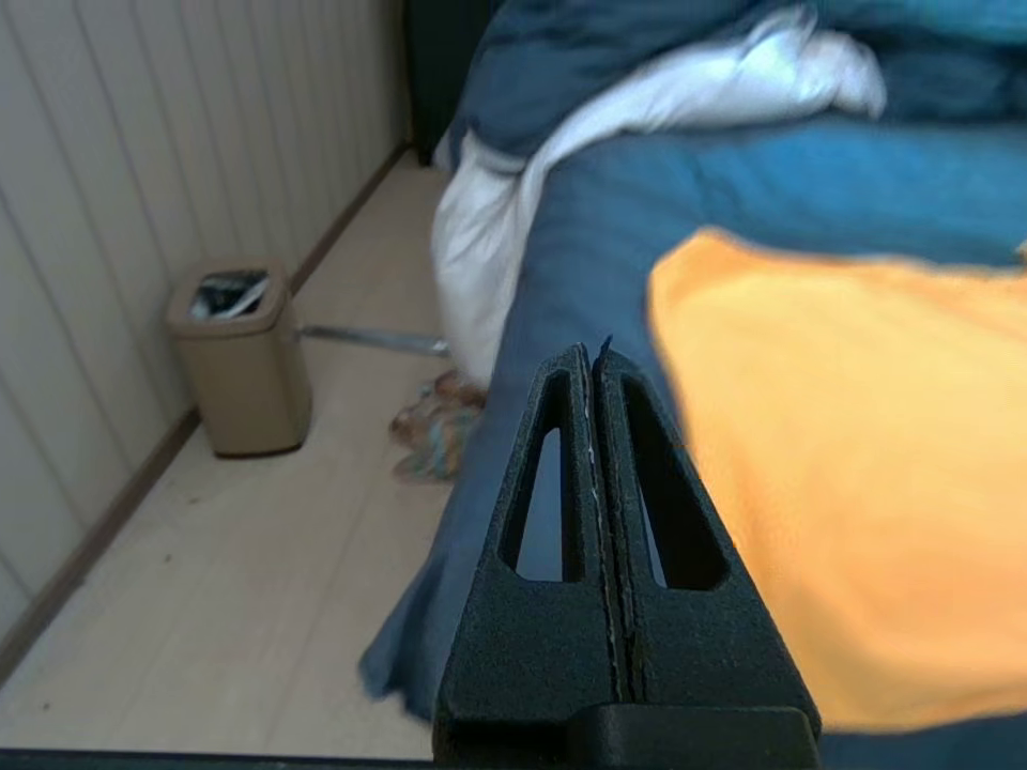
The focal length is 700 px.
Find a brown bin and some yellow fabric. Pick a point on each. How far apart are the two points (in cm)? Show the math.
Brown bin: at (240, 351), depth ≈ 103.8 cm
Yellow fabric: at (948, 420), depth ≈ 47.0 cm
Difference across the image ≈ 71.8 cm
Depth difference = 103.8 - 47.0 = 56.8 cm
Straight-line distance = √(difference across the image² + depth difference²) = √(71.8² + 56.8²) = 91.6 cm
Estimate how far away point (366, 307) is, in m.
1.50
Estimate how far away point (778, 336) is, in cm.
53.4
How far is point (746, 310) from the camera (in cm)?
55.7
